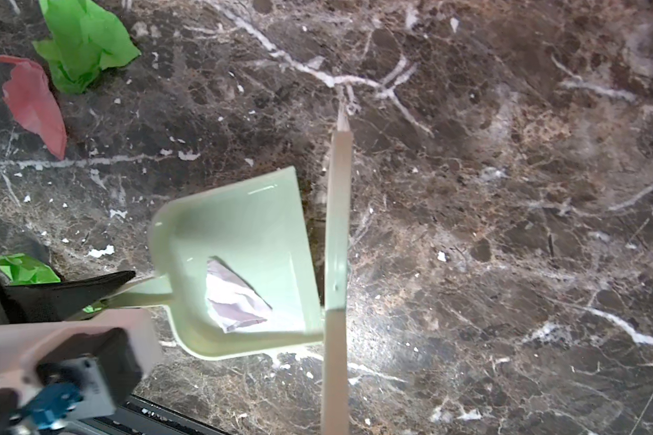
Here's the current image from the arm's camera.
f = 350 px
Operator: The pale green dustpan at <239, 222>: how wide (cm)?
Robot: 14.5 cm.
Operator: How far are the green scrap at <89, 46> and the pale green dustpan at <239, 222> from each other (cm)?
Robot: 19.3 cm.
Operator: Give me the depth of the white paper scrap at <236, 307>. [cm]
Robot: 29.9 cm.
